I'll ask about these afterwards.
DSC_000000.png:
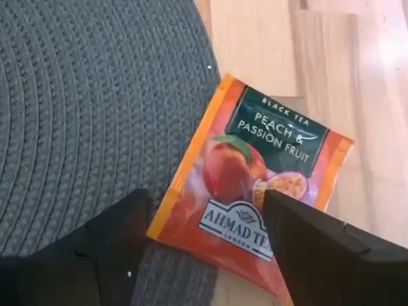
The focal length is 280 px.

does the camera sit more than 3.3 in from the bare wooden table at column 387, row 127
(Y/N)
Y.
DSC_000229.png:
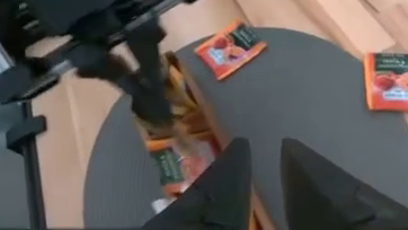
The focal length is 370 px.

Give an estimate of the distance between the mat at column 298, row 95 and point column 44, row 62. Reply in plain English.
Roughly 10.7 in in a straight line.
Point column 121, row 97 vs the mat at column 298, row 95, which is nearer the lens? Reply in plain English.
Looks like the mat at column 298, row 95.
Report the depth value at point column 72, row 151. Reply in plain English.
19.3 in or so.
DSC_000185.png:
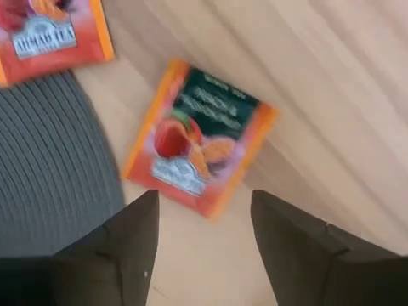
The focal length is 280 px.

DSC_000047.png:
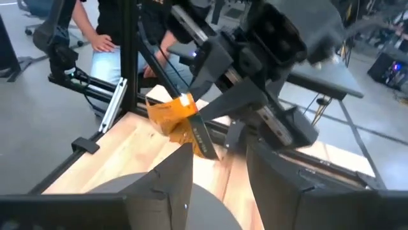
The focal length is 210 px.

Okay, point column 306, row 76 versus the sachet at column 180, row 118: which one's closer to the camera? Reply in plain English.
The nearer one is the sachet at column 180, row 118.
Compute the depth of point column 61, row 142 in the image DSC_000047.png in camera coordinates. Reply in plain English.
Point column 61, row 142 in the image DSC_000047.png sits about 56.7 in away.
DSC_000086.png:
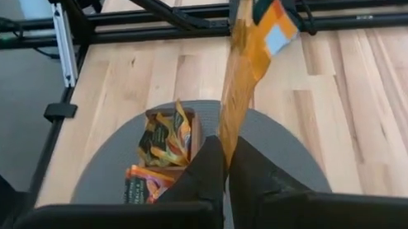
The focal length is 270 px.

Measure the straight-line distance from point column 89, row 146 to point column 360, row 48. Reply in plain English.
Approximately 19.6 in.
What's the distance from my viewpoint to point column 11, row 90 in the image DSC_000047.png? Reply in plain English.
Roughly 68.4 in from the viewpoint.
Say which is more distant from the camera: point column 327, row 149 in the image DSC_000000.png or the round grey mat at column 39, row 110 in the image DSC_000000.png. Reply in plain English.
Probably point column 327, row 149 in the image DSC_000000.png.
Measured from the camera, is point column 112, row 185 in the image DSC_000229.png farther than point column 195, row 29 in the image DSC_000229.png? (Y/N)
N.
